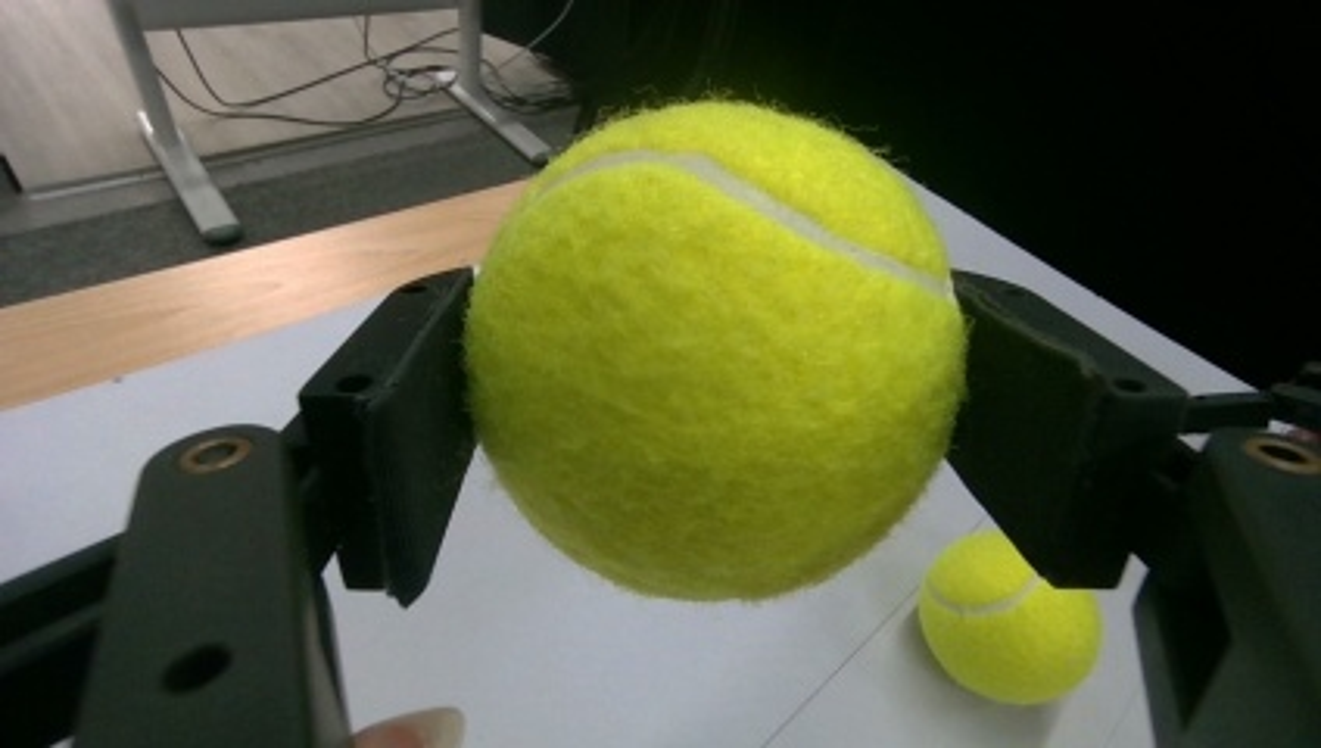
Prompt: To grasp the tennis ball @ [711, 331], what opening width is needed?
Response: around 0.068 metres

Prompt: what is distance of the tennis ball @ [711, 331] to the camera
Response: around 0.077 metres

